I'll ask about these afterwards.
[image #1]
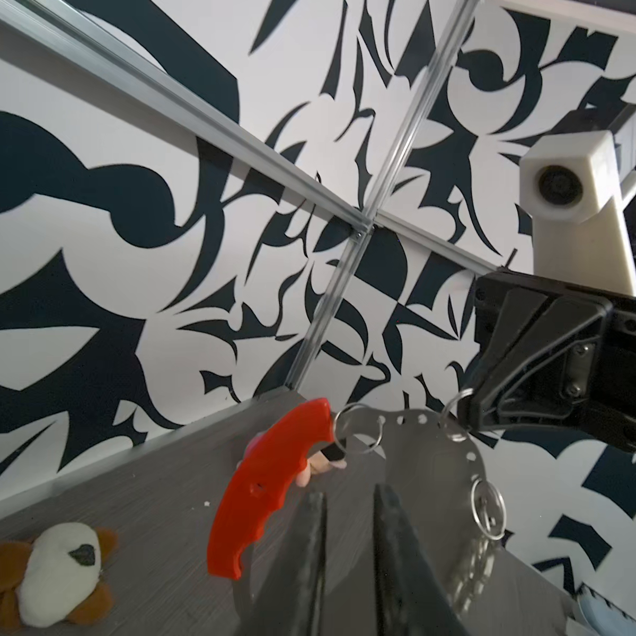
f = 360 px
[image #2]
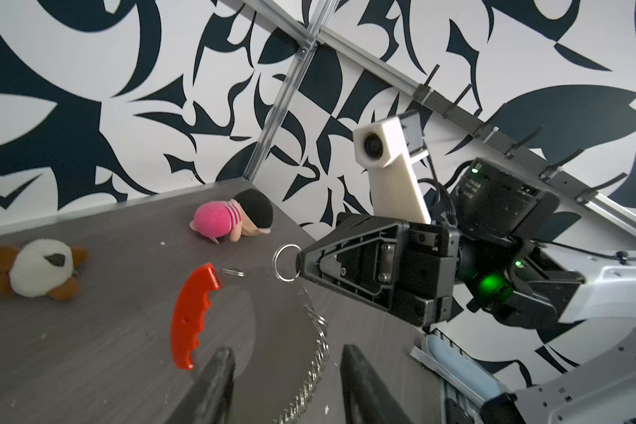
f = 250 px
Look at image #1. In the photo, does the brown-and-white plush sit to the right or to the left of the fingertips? left
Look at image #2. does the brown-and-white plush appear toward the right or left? left
